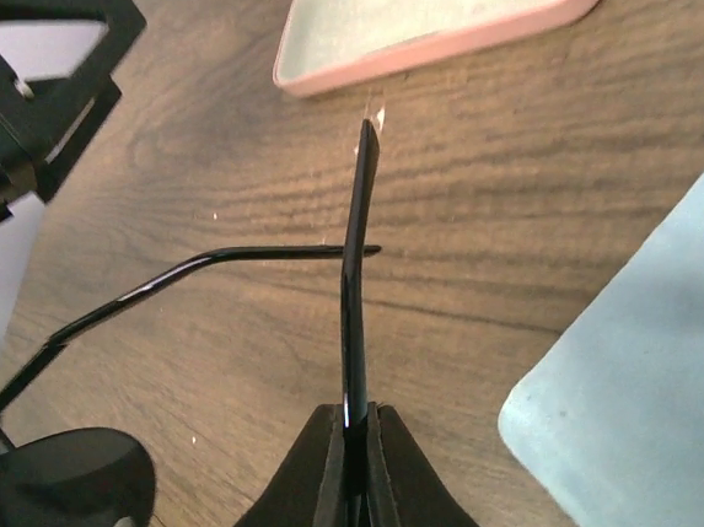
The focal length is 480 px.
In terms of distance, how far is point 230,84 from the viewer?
323 millimetres

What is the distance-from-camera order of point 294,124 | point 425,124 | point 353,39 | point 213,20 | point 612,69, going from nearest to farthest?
1. point 612,69
2. point 425,124
3. point 353,39
4. point 294,124
5. point 213,20

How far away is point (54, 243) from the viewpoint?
498mm

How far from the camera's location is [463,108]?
7.43 inches

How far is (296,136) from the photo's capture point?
0.257 meters

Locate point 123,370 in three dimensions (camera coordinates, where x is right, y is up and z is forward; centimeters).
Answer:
(-15.7, -7.3, 32.6)

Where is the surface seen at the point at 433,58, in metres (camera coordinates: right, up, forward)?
(0.034, 0.085, 0.198)

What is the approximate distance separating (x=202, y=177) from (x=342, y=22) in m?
0.135

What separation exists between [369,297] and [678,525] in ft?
0.392

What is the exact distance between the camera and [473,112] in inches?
7.29

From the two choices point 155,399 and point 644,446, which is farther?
point 155,399

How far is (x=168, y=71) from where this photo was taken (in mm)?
403

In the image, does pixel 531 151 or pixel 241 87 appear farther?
pixel 241 87

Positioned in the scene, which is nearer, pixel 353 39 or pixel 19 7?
pixel 19 7

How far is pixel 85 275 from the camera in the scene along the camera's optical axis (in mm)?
416

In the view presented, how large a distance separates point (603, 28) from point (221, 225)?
0.701ft

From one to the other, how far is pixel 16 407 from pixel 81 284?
0.152m

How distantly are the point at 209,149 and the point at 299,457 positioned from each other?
0.284 metres

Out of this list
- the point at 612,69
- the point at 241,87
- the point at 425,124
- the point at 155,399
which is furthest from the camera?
the point at 241,87

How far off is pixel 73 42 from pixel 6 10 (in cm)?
53.9

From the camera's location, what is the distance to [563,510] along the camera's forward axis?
0.133 metres

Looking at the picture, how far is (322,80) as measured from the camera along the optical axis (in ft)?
0.770

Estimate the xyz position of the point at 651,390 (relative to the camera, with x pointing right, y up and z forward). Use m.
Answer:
(0.079, -0.033, 0.126)
